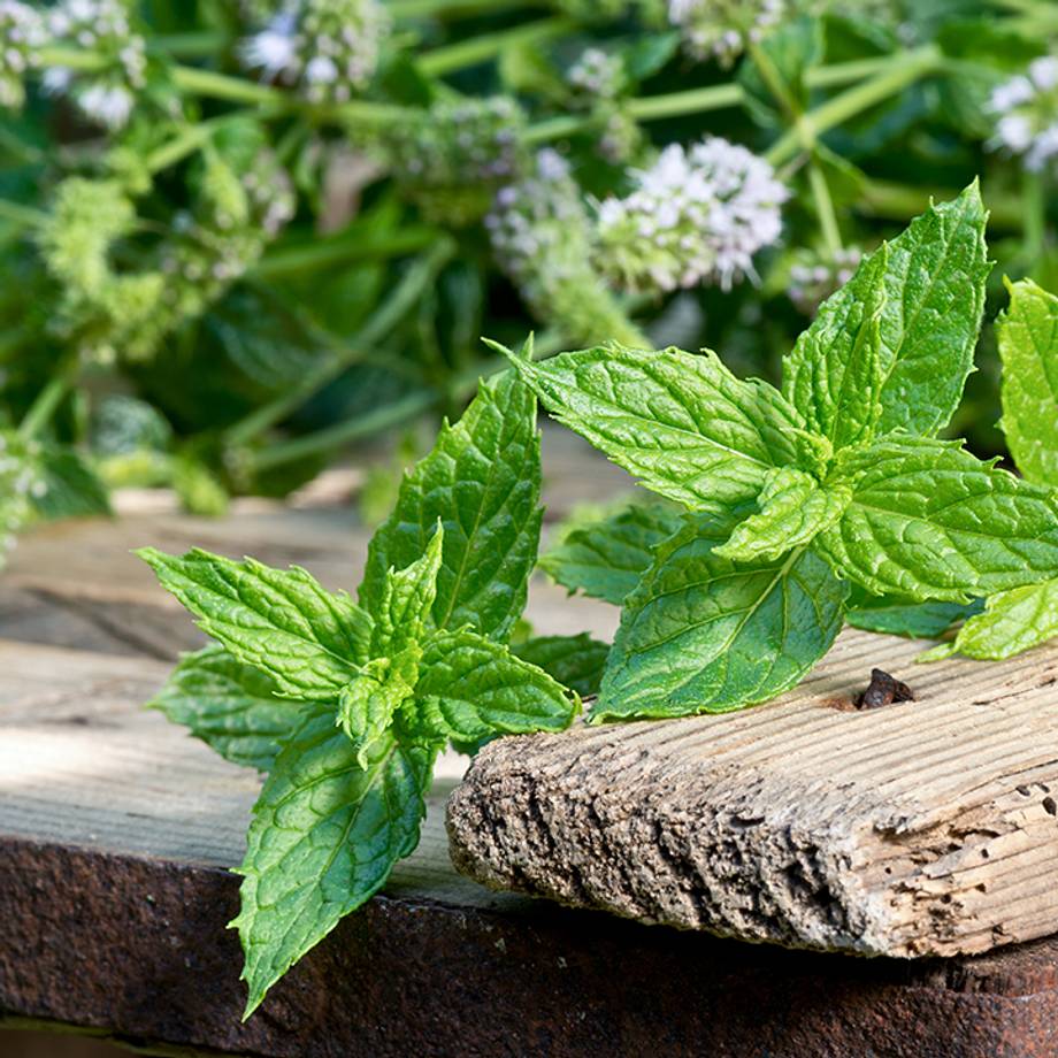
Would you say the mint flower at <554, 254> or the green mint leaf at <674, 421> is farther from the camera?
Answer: mint flower
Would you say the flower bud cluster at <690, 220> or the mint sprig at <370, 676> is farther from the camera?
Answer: flower bud cluster
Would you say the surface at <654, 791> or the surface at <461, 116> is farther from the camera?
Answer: surface at <461, 116>
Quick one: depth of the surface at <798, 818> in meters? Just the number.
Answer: 0.376
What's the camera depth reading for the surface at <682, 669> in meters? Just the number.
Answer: 0.407
